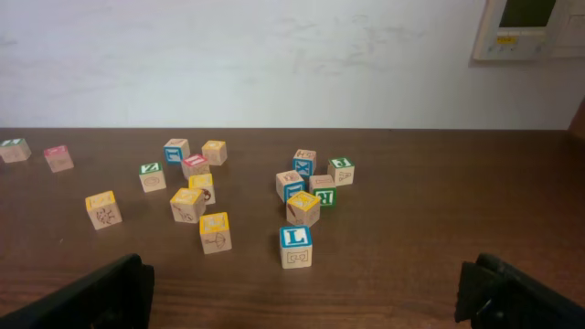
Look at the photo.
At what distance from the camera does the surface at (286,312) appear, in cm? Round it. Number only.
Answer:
27
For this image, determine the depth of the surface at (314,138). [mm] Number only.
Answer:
593
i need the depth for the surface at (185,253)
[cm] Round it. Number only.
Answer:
33
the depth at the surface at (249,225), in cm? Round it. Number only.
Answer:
37
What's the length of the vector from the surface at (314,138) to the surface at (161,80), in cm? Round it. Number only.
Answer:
33
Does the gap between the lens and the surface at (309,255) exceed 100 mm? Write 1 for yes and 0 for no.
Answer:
1
